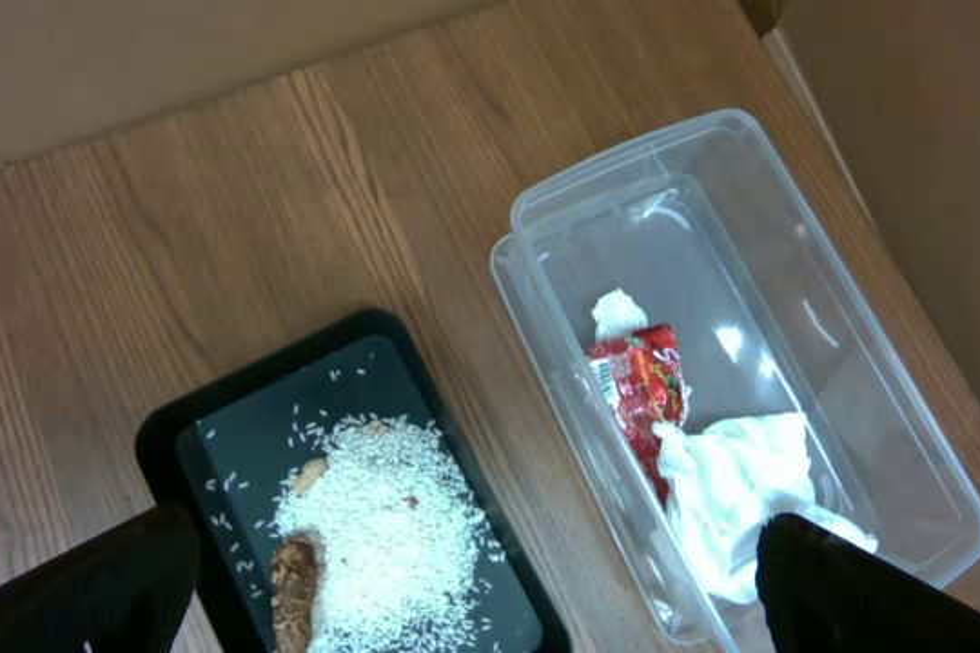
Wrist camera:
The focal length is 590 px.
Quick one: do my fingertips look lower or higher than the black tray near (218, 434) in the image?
In the image, the fingertips appear lower than the black tray near (218, 434).
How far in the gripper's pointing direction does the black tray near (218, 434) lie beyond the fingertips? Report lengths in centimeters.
25.9 cm.
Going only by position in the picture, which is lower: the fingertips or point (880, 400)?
In the picture, the fingertips appear lower than point (880, 400).
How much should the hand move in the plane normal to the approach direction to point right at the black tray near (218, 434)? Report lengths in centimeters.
It's 18.1 cm left and 17.0 cm down in the gripper's frame.
